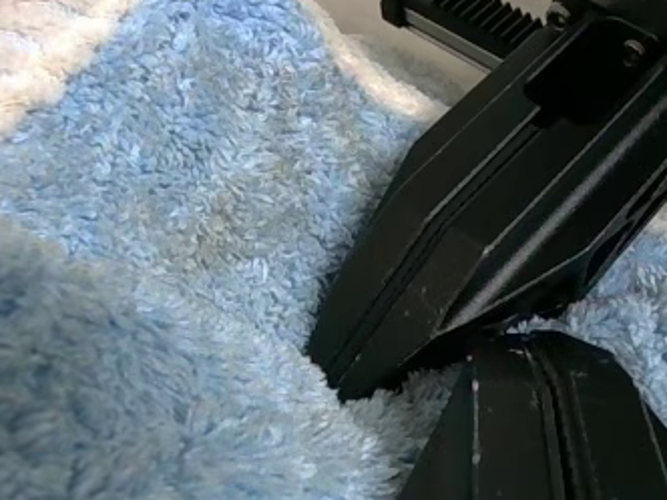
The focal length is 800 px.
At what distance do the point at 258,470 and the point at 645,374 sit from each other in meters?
0.05

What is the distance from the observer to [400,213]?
0.10 m

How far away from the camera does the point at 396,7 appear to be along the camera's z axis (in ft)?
0.53

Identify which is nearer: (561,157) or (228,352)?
(228,352)

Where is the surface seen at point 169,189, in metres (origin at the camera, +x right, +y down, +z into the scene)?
(-0.020, -0.007, 0.101)

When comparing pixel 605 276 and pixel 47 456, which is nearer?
pixel 47 456

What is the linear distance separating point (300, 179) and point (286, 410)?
1.73 inches

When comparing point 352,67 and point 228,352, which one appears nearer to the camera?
point 228,352

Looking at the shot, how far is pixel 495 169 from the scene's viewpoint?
0.10 metres

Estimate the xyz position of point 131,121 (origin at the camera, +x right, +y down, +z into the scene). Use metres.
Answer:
(-0.024, -0.015, 0.100)

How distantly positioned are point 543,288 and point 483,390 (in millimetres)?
27

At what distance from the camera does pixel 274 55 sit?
0.11 metres

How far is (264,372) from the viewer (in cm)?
7.8

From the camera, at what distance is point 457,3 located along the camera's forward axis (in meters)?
0.16

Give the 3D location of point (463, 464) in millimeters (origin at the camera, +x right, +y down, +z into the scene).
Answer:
(11, 19, 67)

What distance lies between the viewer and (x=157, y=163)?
0.330 feet

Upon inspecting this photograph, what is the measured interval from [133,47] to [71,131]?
0.047 feet

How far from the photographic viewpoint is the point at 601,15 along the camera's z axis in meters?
0.12

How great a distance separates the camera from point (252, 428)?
0.07 m

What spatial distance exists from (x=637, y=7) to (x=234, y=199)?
0.07 m
